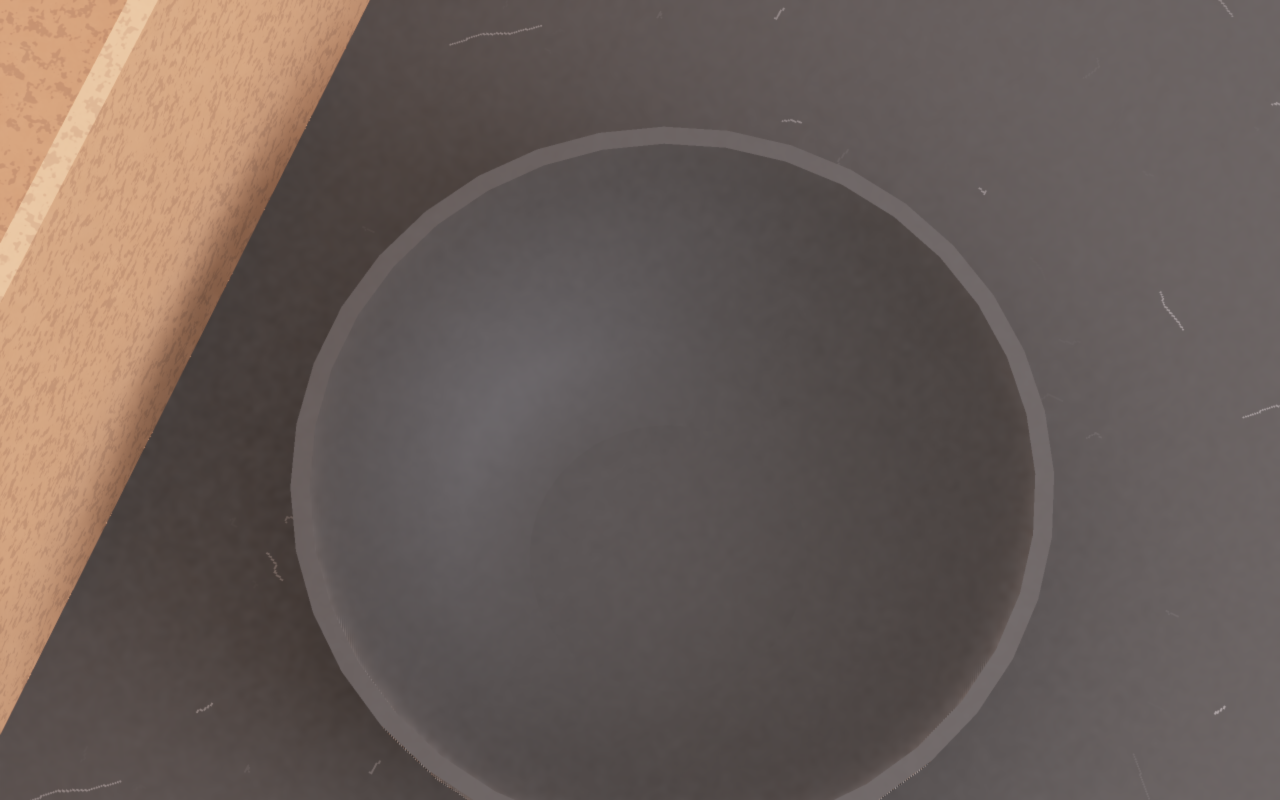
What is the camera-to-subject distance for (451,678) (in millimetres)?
686

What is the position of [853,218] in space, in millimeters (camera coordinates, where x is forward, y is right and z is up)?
(686, 35, 30)

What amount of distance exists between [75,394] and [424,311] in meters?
0.07

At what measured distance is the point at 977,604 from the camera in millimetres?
678

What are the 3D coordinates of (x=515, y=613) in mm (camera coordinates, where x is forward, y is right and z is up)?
(699, -21, -36)

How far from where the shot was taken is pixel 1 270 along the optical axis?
594mm

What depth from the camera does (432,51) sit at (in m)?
0.74

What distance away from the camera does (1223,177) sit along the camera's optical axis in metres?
0.73

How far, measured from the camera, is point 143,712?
0.70 metres

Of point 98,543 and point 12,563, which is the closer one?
point 12,563

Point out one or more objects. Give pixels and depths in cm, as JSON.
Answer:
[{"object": "bowl", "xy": [672, 479], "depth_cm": 70.7}]

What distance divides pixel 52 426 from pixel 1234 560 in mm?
202

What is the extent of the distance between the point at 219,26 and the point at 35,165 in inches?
3.50

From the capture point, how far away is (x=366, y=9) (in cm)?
73.9

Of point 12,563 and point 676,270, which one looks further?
point 676,270

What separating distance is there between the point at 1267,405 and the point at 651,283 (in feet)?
0.35

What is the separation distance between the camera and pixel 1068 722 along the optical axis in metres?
0.70
